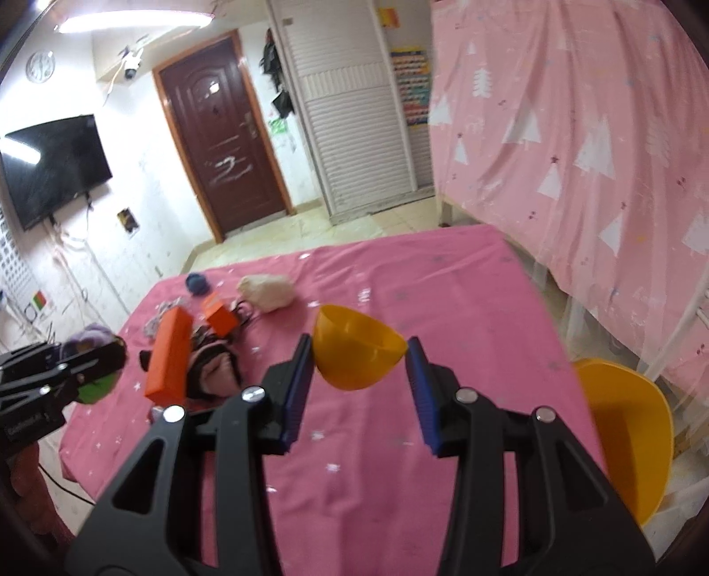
(1) What is the depth value of pixel 188,218 (inches)? Roughly is fine. Answer in JSON.
Solution: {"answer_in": 94}
(2) What is the depth value of pixel 217,130 (inches)? Roughly is fine. Answer in JSON.
Solution: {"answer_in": 81}
(3) What is the depth value of pixel 497,350 (inches)? Roughly is fine. Answer in JSON.
Solution: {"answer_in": 7}
(4) What is the depth value of pixel 304,283 (inches)? Roughly is fine. Answer in JSON.
Solution: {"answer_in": 12}
(5) What is the depth value of pixel 376,479 (inches)? Roughly is fine. Answer in JSON.
Solution: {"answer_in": 5}
(6) What is the depth value of pixel 208,75 (inches)? Roughly is fine. Answer in JSON.
Solution: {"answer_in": 68}
(7) How far into the scene is pixel 162,298, counting from the camera (inches)? Roughly is fine. Answer in JSON.
Solution: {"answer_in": 14}
(8) Using depth, how far is pixel 162,298 from pixel 188,218 (inches)? Roughly is fine. Answer in JSON.
Solution: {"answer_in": 101}
